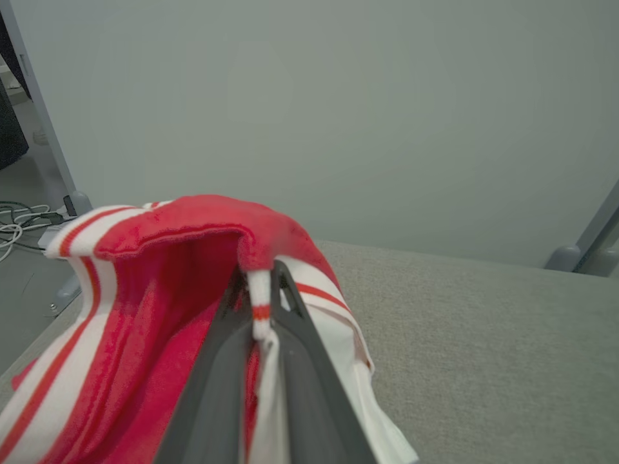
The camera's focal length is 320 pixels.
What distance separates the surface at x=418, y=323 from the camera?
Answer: 235 millimetres
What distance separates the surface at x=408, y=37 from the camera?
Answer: 405 millimetres
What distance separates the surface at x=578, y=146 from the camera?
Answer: 464 millimetres
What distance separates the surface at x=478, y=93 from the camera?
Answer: 437 millimetres
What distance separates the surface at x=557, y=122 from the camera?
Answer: 449 millimetres
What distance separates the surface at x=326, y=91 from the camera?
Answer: 451 millimetres
